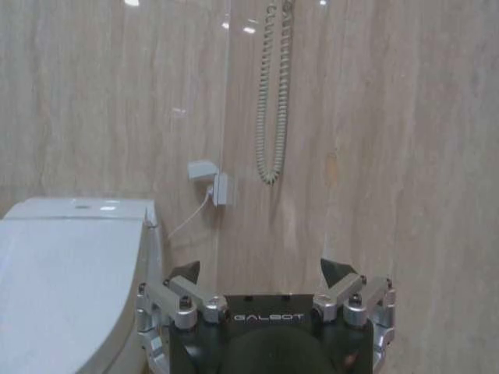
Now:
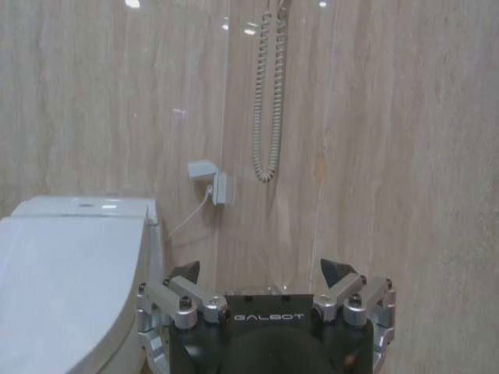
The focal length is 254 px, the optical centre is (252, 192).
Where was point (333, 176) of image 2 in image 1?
[346, 178]
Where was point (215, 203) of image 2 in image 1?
[216, 204]
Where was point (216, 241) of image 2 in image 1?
[216, 243]
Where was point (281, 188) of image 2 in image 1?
[286, 190]
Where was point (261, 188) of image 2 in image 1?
[265, 190]
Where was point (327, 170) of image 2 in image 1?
[339, 171]
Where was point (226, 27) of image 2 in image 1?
[226, 25]
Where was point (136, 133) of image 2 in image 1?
[134, 133]
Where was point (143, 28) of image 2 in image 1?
[141, 25]
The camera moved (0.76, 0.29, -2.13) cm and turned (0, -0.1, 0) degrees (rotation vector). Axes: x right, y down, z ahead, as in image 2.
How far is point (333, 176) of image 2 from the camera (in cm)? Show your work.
In image 1: (346, 178)
Lens distortion: small
Corrected for the turn = (346, 178) rotated by (0, 0.1, 0) degrees = (347, 178)
Parallax in x = 347 - 333 = 14 px
Pixels from centre = 347 - 252 = 95 px
Depth = (focal length × move right - pixels from centre × move ahead) / parallax = (254 × 0.76 - 95 × (-2.13)) / 14 = (193.04 - (-202.35)) / 14 = 395.39 / 14 = 28.2 cm
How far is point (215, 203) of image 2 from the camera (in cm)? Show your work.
In image 1: (216, 204)
Lens distortion: small
Corrected for the turn = (216, 204) rotated by (0, 0.1, 0) degrees = (216, 204)
Parallax in x = 216 - 215 = 1 px, too small to triangulate
Estimated depth ≈ 91.1 cm
